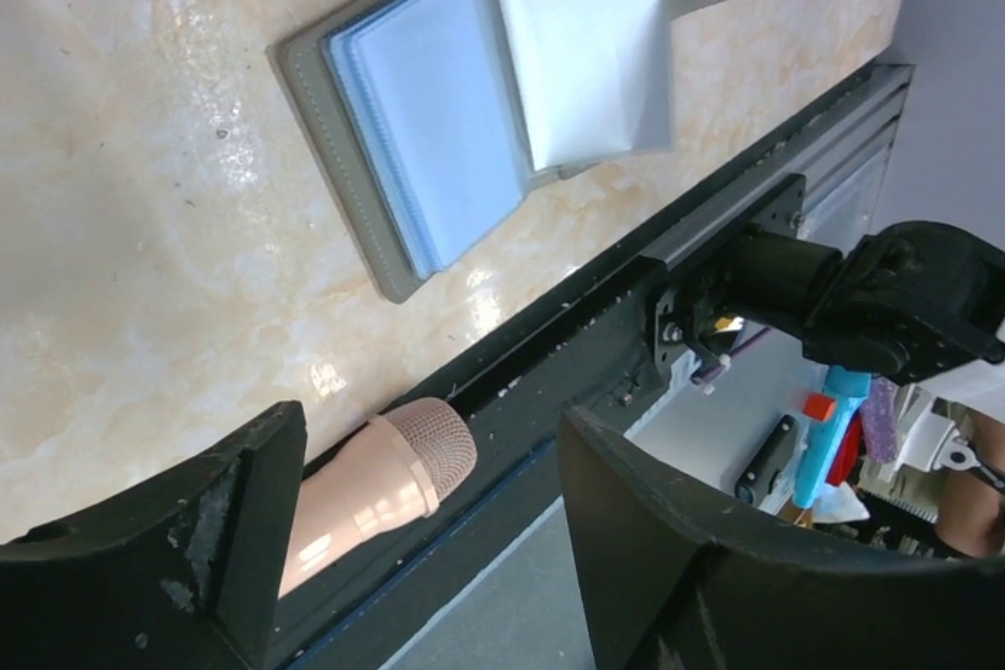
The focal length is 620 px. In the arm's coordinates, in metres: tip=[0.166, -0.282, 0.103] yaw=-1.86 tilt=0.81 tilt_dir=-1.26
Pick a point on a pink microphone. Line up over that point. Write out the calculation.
Pink microphone: at (405, 462)
Spot straight below the gripper: (251, 310)
Error right in the image ≈ 0.045 m
Error up in the image ≈ -0.071 m
Image right, in the arm's axes = (cos(yaw), sin(yaw)) = (cos(-1.86), sin(-1.86)) = (-0.285, -0.958)
Image up, in the arm's axes = (-sin(yaw), cos(yaw)) = (0.958, -0.285)
Move = error right × image right + error up × image up = 0.045 × (-0.285, -0.958) + (-0.071) × (0.958, -0.285) = (-0.081, -0.023) m
New position = tip + move = (0.166, -0.282) + (-0.081, -0.023) = (0.085, -0.305) m
Length of the move = √((-0.081)² + (-0.023)²) = 0.084 m
Lined up already (within 0.02 m)? 0.084 ≥ 0.02, so no
